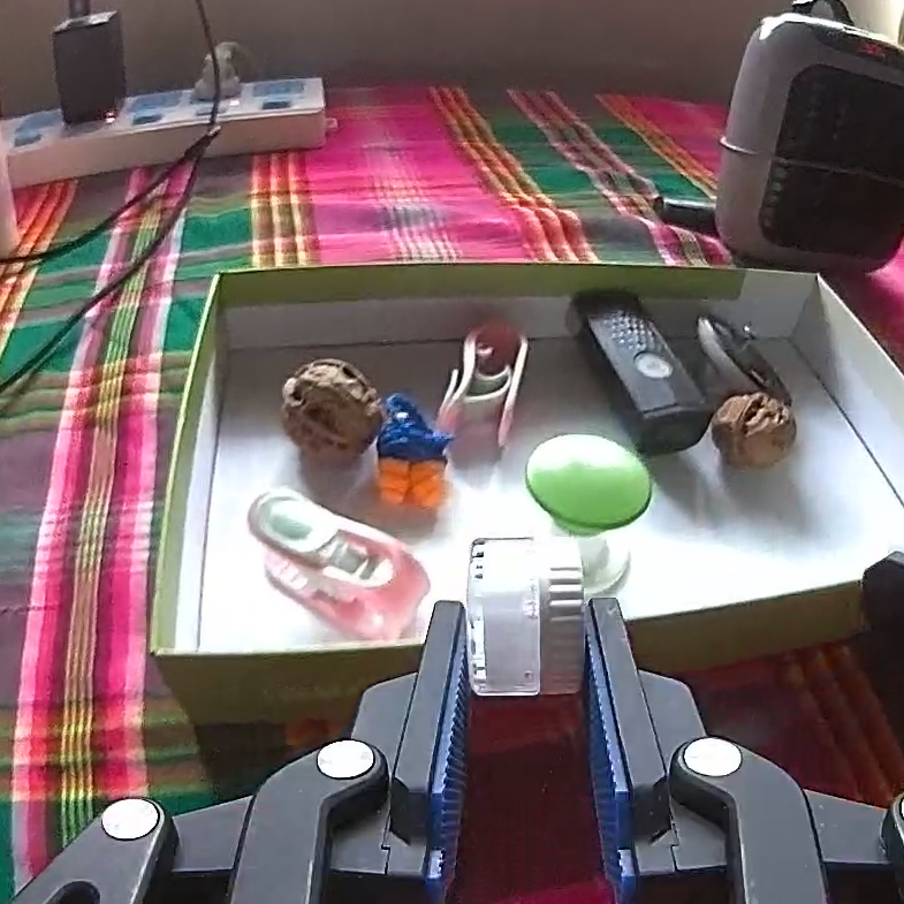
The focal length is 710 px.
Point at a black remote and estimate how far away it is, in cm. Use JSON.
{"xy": [654, 399], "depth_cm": 22.5}
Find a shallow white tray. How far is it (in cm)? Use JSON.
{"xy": [744, 560], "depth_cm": 21.1}
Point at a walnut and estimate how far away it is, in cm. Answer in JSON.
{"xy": [757, 430], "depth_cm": 22.2}
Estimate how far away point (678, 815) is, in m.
0.073
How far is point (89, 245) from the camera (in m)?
0.294
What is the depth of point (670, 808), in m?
0.074
